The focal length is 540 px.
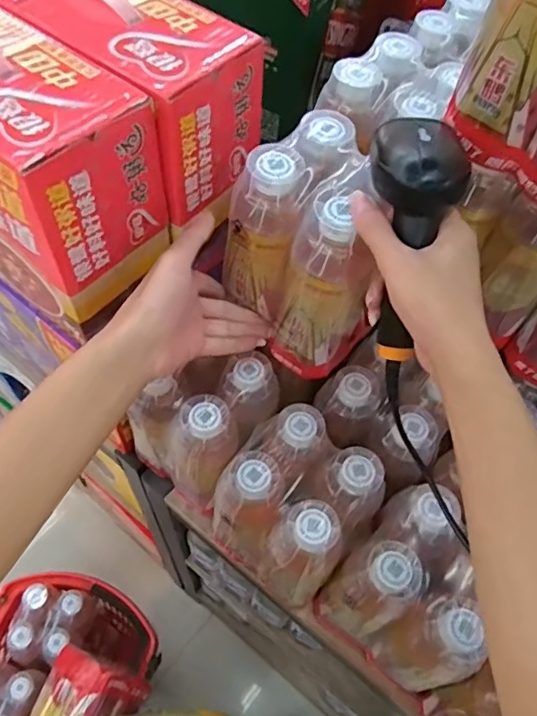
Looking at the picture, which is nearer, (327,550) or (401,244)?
(401,244)

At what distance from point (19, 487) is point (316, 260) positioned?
262 mm

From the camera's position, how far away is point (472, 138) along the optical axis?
0.399 m

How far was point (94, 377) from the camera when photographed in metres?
0.354

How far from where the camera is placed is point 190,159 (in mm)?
427

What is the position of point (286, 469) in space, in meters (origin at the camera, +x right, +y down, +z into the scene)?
(0.016, 0.098, 0.479)

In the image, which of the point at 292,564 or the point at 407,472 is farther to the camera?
the point at 407,472

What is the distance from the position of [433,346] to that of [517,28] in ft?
0.665

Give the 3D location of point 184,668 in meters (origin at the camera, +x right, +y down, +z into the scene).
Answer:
(-0.206, 0.765, 1.338)

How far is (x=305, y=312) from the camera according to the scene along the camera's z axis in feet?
1.455

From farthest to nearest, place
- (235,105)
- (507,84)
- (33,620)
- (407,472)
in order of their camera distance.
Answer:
(33,620)
(407,472)
(235,105)
(507,84)

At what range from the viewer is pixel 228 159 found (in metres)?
0.469

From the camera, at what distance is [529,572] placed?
0.272 metres

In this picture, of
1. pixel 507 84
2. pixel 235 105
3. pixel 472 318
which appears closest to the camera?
pixel 472 318

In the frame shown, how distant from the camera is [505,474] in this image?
11.34 inches

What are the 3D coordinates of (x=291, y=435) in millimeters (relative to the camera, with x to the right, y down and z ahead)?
(21, 70, 492)

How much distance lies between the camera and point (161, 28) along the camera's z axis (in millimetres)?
423

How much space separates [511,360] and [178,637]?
1.205 meters

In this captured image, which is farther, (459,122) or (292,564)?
(292,564)

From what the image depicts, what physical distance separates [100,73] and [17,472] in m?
0.281

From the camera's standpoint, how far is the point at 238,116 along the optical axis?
17.65 inches

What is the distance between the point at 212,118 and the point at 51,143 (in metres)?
0.134

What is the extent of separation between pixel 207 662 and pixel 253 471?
1.123 metres
